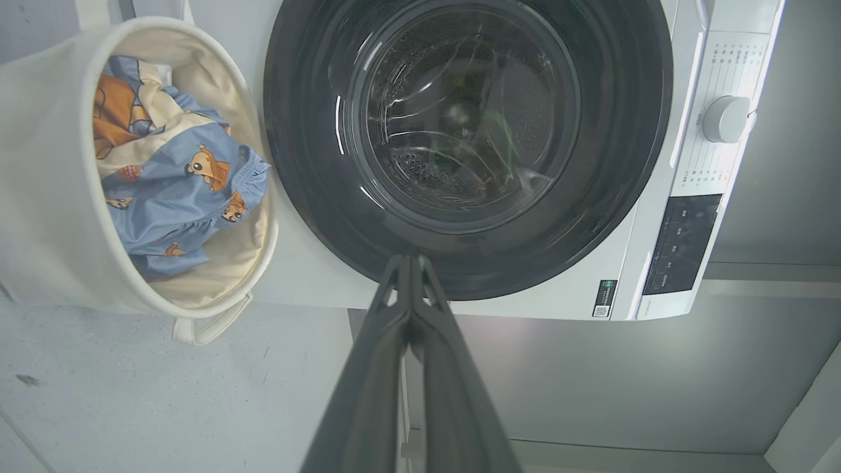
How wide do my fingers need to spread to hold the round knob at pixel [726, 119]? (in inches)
approximately 2.0 inches
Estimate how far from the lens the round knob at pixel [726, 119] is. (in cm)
approximately 36.6 centimetres
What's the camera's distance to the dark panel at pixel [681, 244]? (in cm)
approximately 44.3 centimetres
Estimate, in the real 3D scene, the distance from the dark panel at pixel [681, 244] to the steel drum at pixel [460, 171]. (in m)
approximately 0.327 metres
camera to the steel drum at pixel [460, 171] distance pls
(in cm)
approximately 46.6 centimetres
